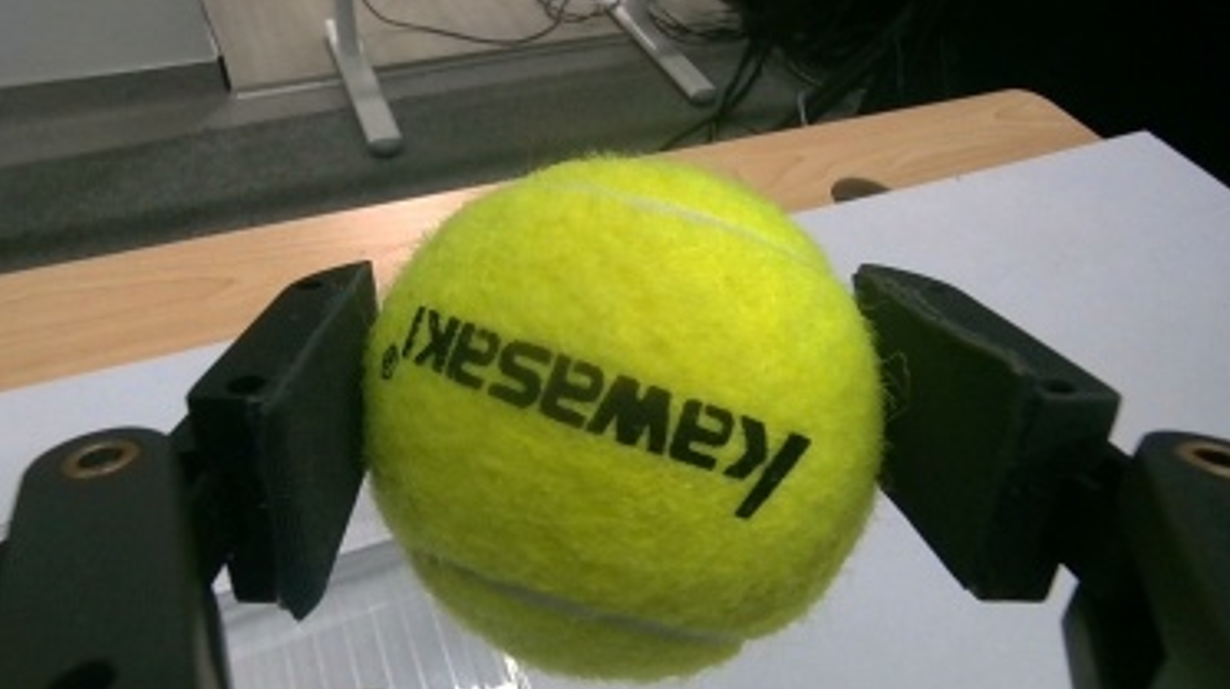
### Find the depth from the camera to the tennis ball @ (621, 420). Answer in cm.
I'd say 8.0 cm.

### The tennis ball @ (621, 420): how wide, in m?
It's about 0.067 m across.

